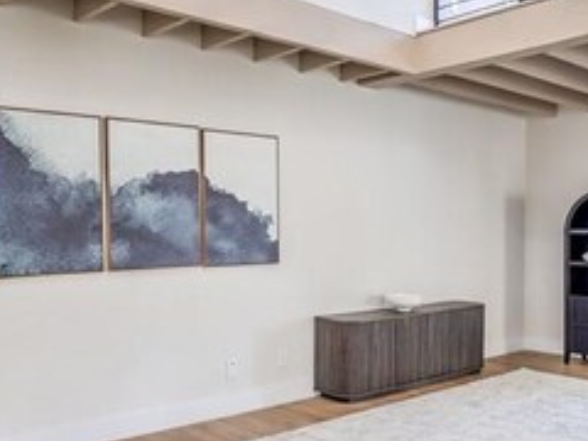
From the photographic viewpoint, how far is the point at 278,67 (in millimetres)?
5253

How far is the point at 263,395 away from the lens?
500cm

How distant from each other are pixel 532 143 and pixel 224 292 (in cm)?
387

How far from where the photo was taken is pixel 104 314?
4.40 metres

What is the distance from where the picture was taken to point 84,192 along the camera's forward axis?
14.2ft

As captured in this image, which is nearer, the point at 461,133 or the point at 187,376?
the point at 187,376

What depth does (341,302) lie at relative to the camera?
555 centimetres

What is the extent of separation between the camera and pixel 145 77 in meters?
4.64

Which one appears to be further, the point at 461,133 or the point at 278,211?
the point at 461,133

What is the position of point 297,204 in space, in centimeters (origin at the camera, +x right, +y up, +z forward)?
(6, 11, 531)

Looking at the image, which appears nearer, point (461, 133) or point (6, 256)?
point (6, 256)

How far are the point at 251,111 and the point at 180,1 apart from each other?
3.93 feet

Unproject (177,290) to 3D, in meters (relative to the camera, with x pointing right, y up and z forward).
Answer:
(-0.72, -0.47, 4.70)

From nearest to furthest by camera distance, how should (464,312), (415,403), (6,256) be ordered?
(6,256)
(415,403)
(464,312)

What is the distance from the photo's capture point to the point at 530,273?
697 cm

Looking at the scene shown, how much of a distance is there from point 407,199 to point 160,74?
2.39 meters

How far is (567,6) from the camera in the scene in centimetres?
409

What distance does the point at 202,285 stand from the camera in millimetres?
4813

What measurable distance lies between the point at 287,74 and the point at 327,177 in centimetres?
82

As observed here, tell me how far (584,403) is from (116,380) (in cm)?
315

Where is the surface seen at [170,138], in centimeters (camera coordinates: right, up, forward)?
(-75, 51, 469)

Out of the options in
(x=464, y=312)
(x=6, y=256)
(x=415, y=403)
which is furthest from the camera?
(x=464, y=312)

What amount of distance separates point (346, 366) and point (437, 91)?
2661mm
